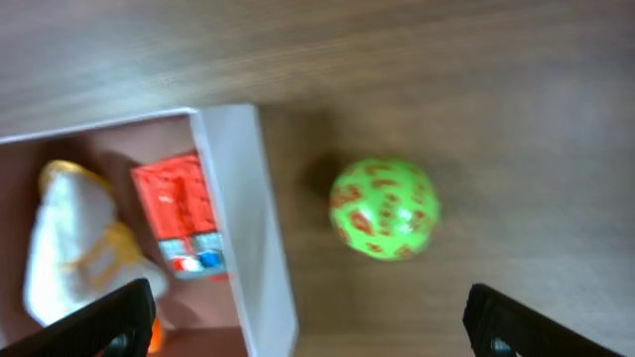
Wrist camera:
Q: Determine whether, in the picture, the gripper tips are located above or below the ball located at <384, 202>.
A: The gripper tips appear below the ball located at <384, 202> in the picture.
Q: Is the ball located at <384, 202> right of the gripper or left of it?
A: Right, that's it.
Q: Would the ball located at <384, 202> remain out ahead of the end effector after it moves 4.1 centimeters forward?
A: yes
